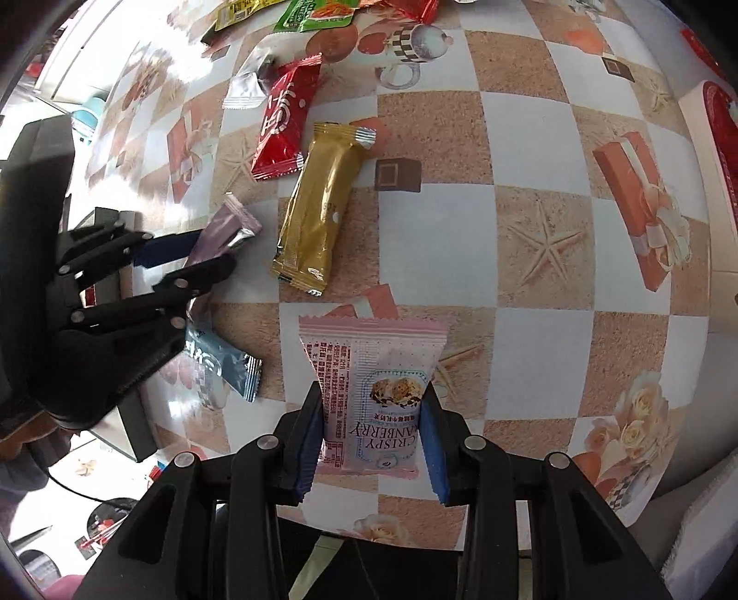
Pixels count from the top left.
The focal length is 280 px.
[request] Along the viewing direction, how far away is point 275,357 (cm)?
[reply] 17.7 centimetres.
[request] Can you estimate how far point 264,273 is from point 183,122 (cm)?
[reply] 18.7 centimetres.
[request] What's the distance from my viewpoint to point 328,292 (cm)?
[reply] 16.3 centimetres.
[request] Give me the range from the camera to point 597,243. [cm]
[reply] 12.0 centimetres.
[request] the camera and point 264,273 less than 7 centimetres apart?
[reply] No.
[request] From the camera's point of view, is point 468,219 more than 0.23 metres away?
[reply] No.
